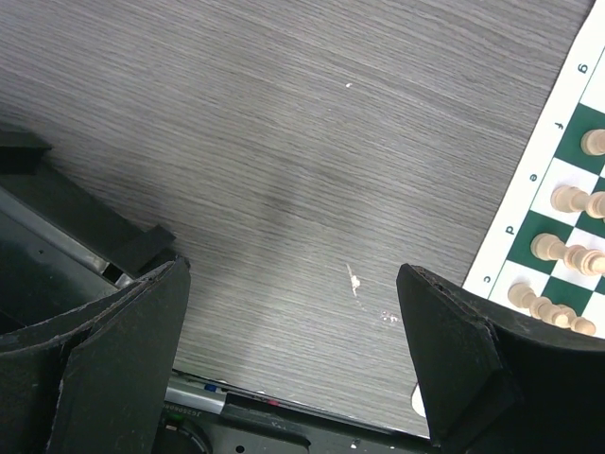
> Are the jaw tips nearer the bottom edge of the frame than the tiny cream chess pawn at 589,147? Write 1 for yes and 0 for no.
1
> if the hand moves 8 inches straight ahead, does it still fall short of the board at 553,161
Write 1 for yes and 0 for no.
0
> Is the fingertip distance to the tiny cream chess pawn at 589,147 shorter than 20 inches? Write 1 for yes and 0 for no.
1
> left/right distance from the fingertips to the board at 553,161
Right 6.7 inches
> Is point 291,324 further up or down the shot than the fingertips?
Down
